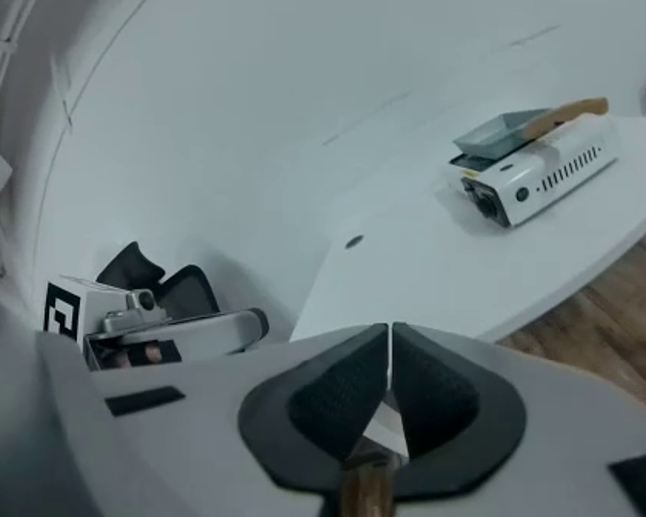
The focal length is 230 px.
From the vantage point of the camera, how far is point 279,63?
59.3 cm

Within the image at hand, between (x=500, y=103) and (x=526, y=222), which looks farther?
(x=500, y=103)

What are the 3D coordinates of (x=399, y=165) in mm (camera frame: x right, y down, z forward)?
(235, -294, 668)

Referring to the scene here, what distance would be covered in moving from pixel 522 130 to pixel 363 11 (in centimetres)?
62.7

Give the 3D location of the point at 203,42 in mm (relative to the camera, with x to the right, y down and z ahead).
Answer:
(-478, -707, 596)

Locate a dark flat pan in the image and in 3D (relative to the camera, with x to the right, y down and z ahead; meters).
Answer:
[511,139], at (0.316, -0.196, 0.275)

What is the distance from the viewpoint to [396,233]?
56.1 cm

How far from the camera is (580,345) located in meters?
0.537

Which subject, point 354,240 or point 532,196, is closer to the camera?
point 532,196

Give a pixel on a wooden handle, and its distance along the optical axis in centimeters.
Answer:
[572, 111], 13.5 centimeters

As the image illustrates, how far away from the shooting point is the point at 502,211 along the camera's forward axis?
25.6cm

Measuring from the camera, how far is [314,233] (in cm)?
84.5

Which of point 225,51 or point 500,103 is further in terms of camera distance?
point 225,51

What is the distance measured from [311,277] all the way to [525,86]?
3.452 feet

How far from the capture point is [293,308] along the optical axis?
3.389 ft

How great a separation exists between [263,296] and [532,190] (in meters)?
1.000

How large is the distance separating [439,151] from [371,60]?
1.187ft

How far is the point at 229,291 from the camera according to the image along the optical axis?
1.058 meters

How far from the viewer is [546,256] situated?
0.195 meters
